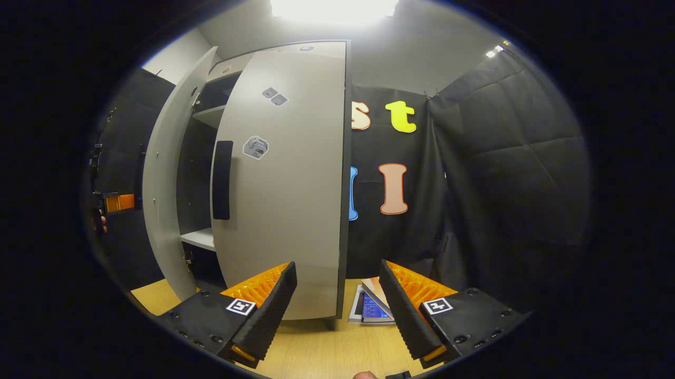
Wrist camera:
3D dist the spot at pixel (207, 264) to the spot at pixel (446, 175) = 49 inches.
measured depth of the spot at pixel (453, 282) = 26 inches.
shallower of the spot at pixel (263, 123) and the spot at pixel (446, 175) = The spot at pixel (263, 123).
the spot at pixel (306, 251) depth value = 12 inches.
